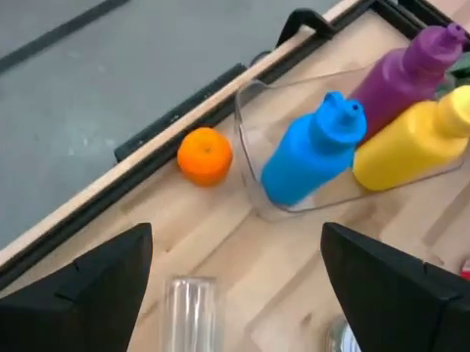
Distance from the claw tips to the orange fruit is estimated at 0.297 m.
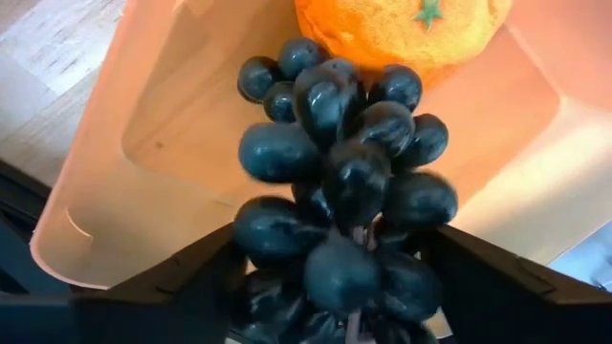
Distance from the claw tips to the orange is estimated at 0.067 m.
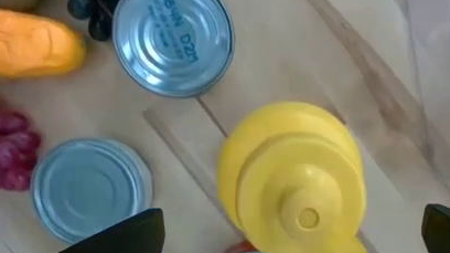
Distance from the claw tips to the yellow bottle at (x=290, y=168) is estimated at 0.020 m.
